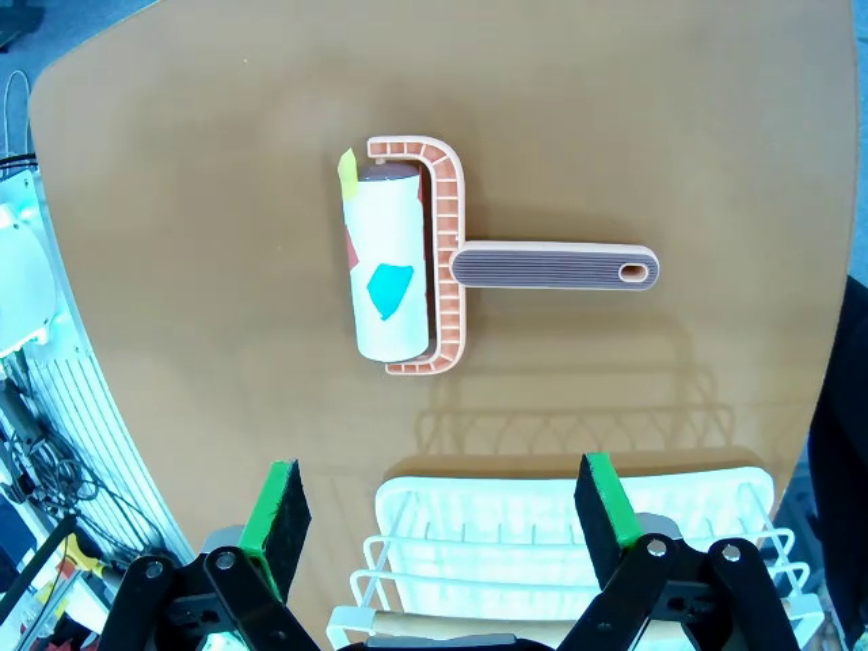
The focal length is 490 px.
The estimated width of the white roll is 39 millimeters.
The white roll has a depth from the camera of 237 millimeters.
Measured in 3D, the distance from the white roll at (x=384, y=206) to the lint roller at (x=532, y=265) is 81 millimeters.
